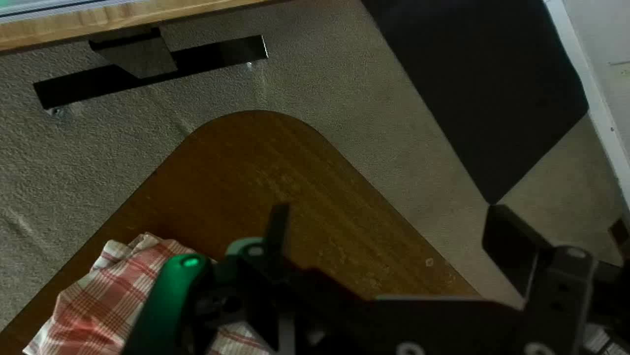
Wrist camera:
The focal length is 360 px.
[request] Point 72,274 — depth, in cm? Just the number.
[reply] 44.4
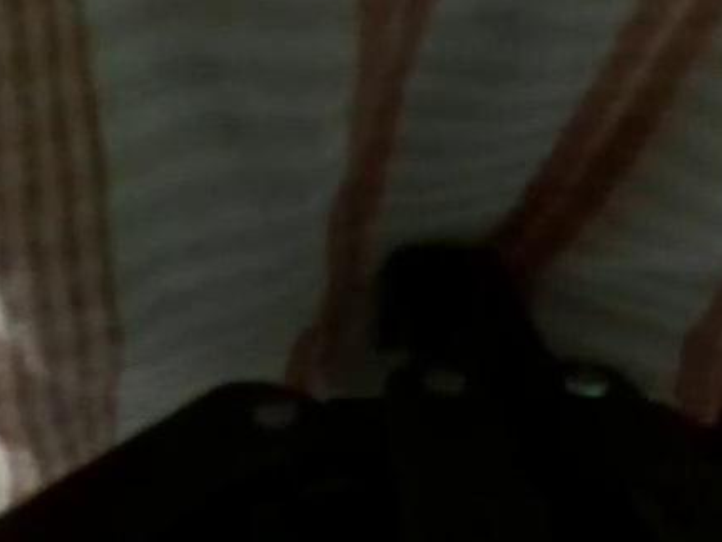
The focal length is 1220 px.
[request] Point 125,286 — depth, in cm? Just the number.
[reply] 13.5
